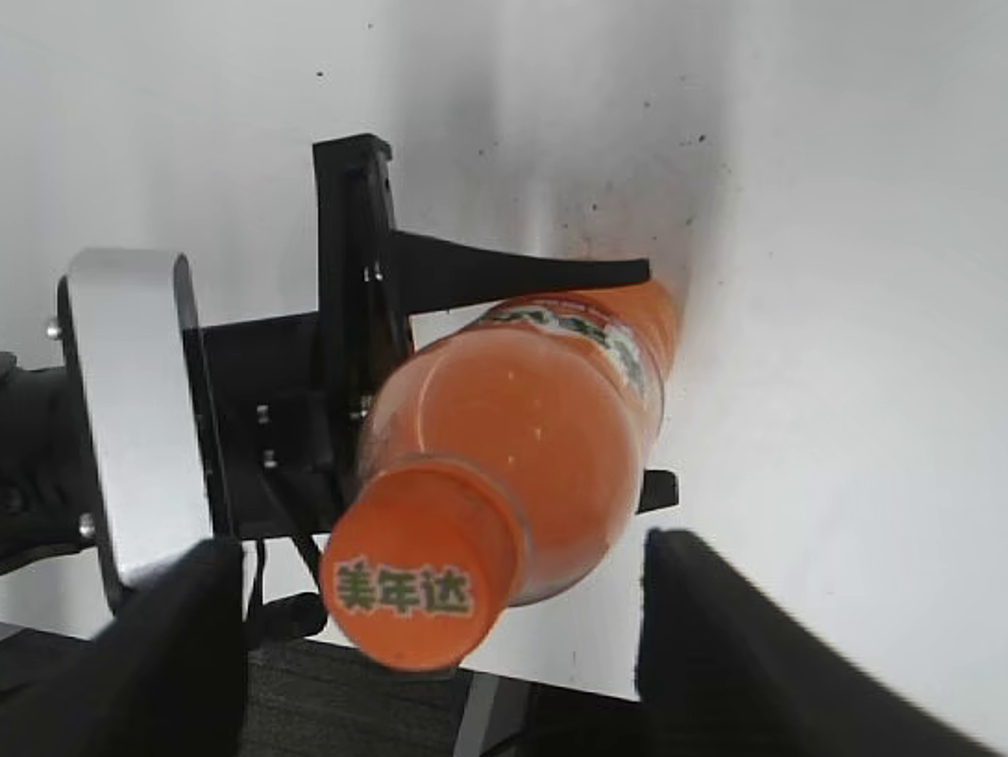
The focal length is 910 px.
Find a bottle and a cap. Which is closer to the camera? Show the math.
Bottle: at (505, 445), depth ≈ 16.5 cm
Cap: at (422, 563), depth ≈ 13.7 cm
Comparison: 13.7 < 16.5
Closer: cap
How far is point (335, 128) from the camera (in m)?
0.387
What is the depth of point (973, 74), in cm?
29.3
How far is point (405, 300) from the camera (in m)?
0.244
